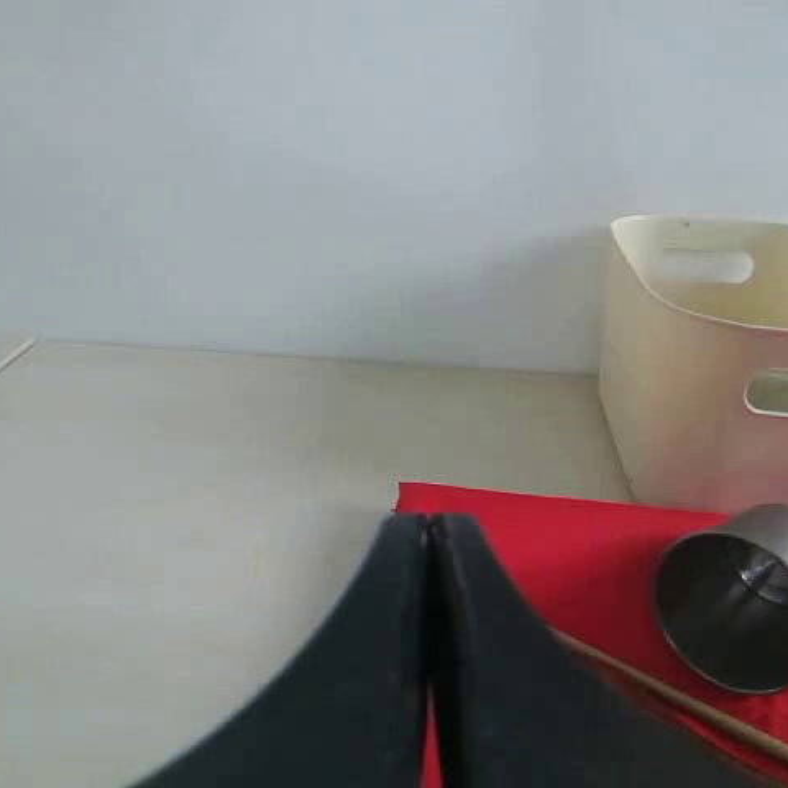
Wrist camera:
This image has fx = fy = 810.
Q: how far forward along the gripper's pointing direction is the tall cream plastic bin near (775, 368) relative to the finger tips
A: 29.6 cm.
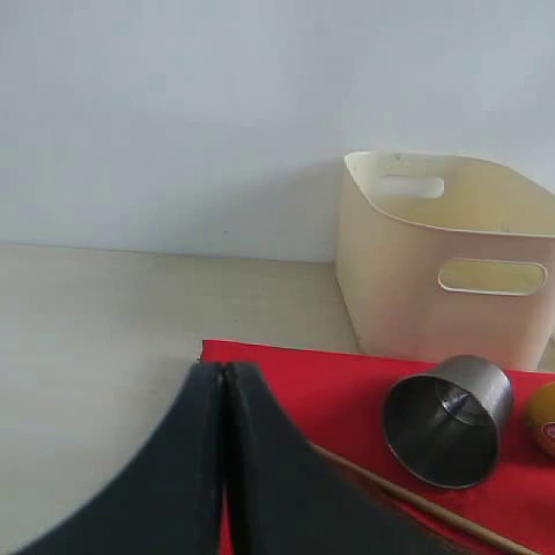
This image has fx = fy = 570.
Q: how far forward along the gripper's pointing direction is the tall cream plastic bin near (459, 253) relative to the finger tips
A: 30.0 cm.
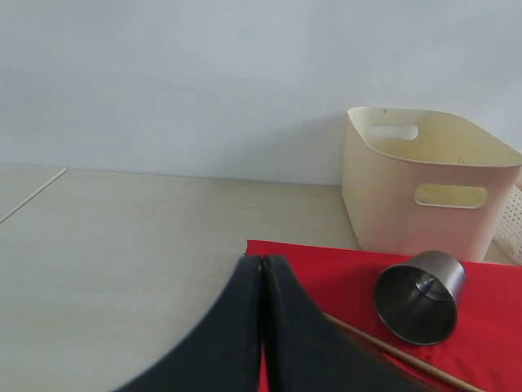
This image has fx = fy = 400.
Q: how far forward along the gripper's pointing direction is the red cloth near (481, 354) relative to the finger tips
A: 17.8 cm.
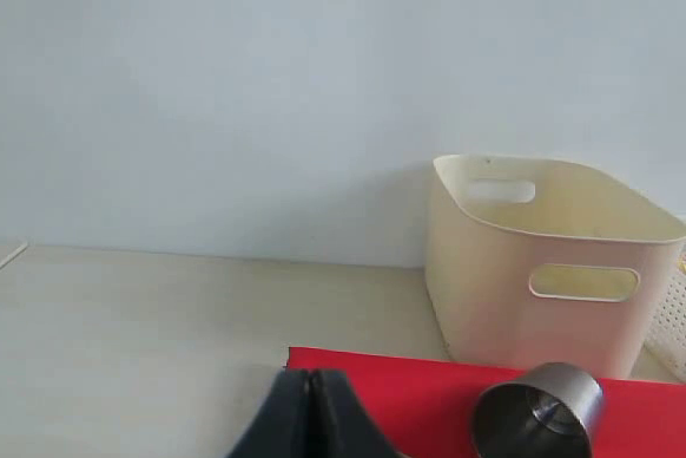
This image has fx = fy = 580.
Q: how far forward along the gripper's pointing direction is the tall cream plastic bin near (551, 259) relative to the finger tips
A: 30.0 cm.
